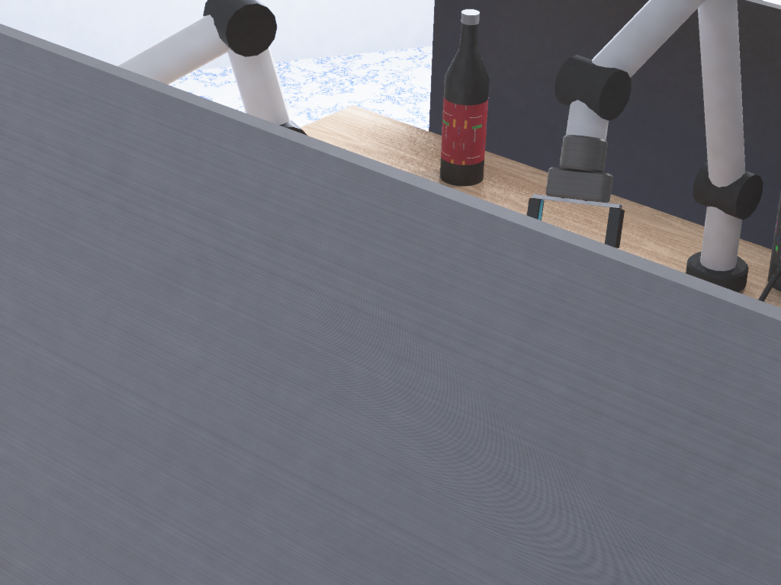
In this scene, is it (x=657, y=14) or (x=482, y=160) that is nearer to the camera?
(x=657, y=14)

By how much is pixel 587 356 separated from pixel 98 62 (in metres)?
0.670

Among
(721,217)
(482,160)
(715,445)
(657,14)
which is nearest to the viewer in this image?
(715,445)

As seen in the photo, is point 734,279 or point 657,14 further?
point 734,279

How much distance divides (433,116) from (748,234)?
727mm

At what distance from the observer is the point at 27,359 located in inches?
86.49

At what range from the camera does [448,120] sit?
2996 mm

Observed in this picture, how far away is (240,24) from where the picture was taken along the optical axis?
253.3 centimetres

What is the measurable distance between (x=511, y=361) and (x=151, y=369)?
54.0 cm

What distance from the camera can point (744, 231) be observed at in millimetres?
3189

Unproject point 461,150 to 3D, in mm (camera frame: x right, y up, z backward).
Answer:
(120, 243, -3008)

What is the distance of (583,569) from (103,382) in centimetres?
68.7

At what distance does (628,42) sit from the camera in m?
2.405

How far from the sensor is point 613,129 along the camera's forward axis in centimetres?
329.7

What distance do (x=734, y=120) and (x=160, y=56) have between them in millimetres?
846

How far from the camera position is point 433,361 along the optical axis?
1.732 meters

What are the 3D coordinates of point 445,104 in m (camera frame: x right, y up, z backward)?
(0.094, 0.319, -2.992)

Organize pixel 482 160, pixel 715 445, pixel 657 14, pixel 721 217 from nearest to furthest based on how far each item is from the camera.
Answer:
1. pixel 715 445
2. pixel 657 14
3. pixel 721 217
4. pixel 482 160

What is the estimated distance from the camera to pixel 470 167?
9.925ft

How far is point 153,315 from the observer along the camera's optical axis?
199.8 cm

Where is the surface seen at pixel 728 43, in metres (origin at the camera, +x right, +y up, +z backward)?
(0.476, 0.351, -2.478)

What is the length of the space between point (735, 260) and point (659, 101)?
57.8 cm

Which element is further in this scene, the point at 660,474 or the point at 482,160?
the point at 482,160
